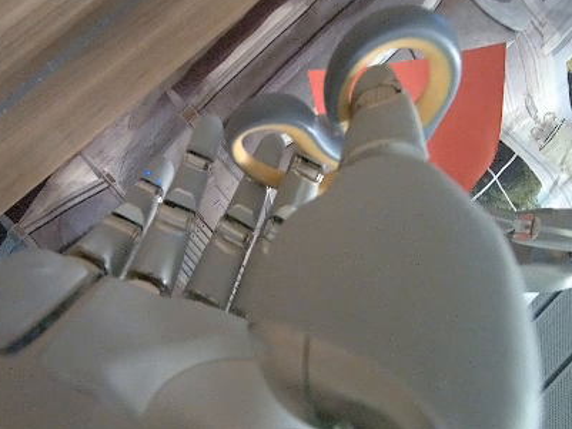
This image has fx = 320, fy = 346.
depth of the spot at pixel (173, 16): 39 centimetres
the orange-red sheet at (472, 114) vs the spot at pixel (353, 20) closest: The orange-red sheet at (472, 114)
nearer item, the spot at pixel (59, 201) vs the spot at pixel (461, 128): The spot at pixel (461, 128)
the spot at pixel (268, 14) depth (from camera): 61 centimetres
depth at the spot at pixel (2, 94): 25 centimetres
